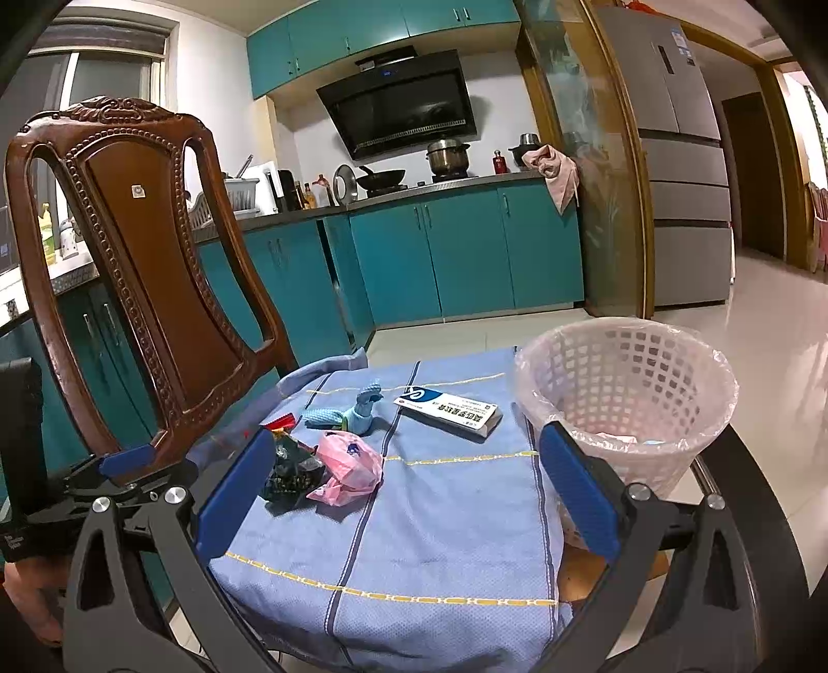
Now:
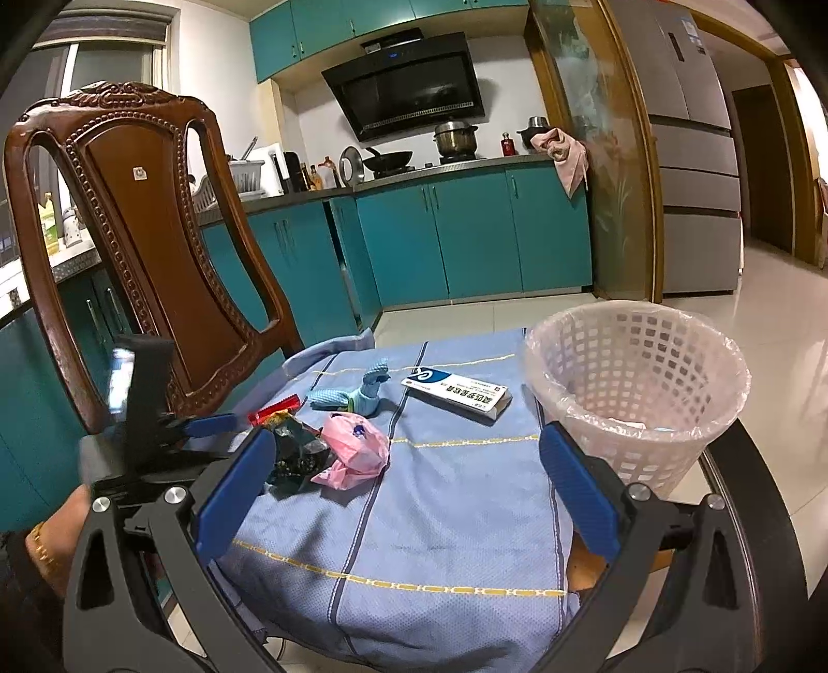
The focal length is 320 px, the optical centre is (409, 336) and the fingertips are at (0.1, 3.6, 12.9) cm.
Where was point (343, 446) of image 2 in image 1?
[338, 464]
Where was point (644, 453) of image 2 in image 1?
[632, 467]
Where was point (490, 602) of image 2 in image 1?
[482, 611]
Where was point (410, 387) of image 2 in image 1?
[402, 406]
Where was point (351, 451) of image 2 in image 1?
[346, 468]
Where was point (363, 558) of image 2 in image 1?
[358, 571]
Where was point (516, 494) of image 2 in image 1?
[506, 509]
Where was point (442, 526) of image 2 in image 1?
[435, 540]
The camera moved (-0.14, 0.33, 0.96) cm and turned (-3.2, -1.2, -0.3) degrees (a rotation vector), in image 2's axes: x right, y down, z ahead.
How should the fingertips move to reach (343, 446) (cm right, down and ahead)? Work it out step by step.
In image 1: (338, 464)
Lens distortion: small
Corrected for the turn = (338, 464) rotated by (3.2, 1.2, 0.3) degrees = (346, 443)
Shift in x = 346 - 343 = 3 px, too small to triangulate
Depth by eye: about 26.9 cm
Right of the camera: about -5.9 cm
Down from the camera: about 9.9 cm
Offset = (right, down, depth) - fingertips = (-5.9, 9.9, 26.9) - (0.1, 3.6, 12.9) = (-6.0, 6.3, 14.0) cm
Would the fingertips close on that exact spot? no
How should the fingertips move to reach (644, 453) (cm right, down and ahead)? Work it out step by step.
In image 1: (632, 467)
Lens distortion: too large to triangulate
Depth by eye: about 20.1 cm
Right of the camera: about 19.7 cm
Down from the camera: about 9.9 cm
Offset = (right, down, depth) - fingertips = (19.7, 9.9, 20.1) - (0.1, 3.6, 12.9) = (19.6, 6.3, 7.2) cm
Would the fingertips close on that exact spot? no
